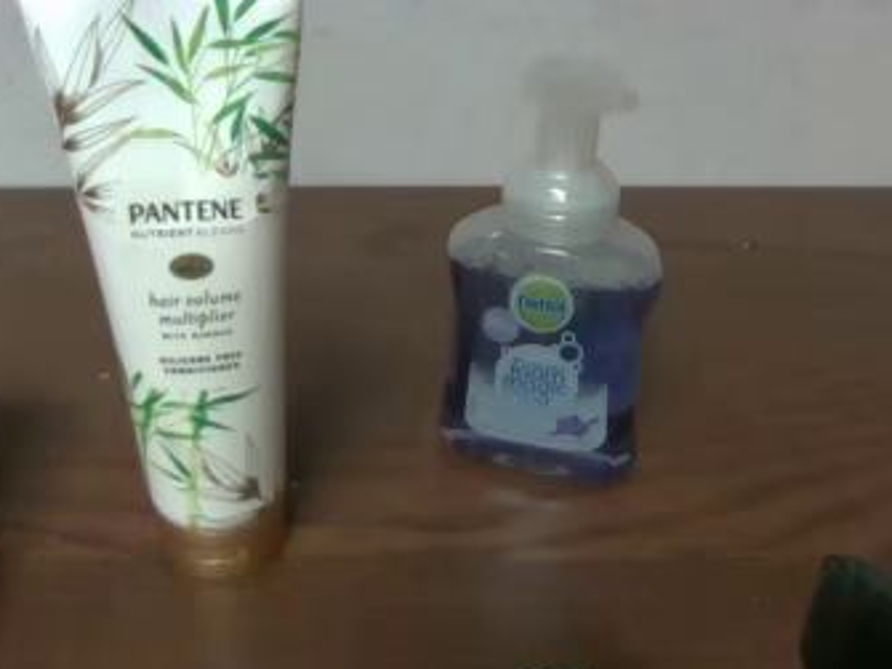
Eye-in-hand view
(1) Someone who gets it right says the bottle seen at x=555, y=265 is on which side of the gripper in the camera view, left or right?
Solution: right
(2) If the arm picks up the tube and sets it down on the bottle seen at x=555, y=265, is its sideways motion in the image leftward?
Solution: no
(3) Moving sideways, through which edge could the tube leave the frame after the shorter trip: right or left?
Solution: left
